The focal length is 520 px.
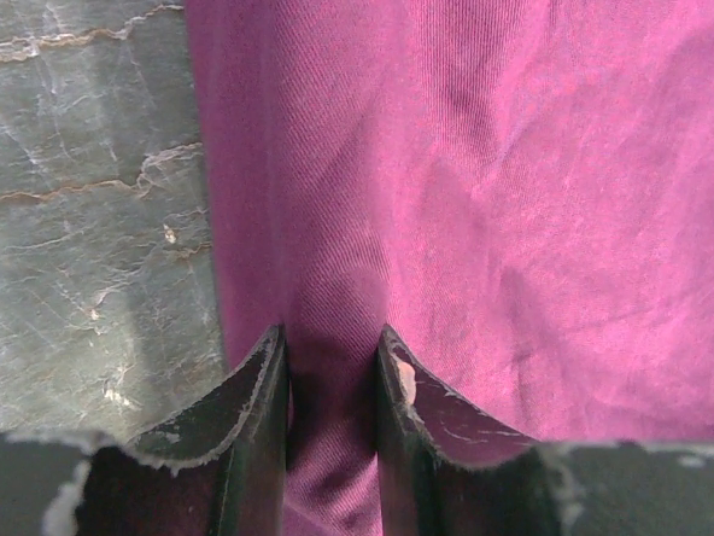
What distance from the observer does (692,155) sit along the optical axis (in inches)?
9.72

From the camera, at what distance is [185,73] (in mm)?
155

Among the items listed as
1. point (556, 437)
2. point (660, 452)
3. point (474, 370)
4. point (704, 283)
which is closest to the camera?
point (660, 452)

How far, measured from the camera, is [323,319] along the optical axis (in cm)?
12.8

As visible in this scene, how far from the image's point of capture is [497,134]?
19.1 cm

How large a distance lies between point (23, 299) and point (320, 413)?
0.298 feet

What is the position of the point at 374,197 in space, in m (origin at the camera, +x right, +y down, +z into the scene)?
(0.004, -0.018, 0.134)

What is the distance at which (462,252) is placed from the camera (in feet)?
0.64

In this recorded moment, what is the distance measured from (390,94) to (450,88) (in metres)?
0.04

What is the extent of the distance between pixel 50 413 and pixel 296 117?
11.7cm

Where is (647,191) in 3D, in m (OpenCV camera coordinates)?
(0.129, -0.034, 0.236)

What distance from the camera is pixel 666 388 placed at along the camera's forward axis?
27.8 cm

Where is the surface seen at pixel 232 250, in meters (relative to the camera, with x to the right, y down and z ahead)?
(-0.037, -0.005, 0.153)

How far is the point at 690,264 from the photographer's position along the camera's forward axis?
265 mm

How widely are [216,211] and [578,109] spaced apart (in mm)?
147

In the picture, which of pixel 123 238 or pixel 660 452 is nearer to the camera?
pixel 660 452

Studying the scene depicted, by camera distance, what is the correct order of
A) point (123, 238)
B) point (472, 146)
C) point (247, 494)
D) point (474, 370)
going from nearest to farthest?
point (247, 494) < point (123, 238) < point (472, 146) < point (474, 370)

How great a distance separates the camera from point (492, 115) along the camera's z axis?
18.6 cm

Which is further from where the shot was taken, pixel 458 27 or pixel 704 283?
pixel 704 283

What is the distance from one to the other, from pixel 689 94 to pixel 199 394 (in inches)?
9.54

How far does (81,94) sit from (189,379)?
97mm

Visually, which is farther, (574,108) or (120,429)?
(574,108)

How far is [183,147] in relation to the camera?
16.0cm
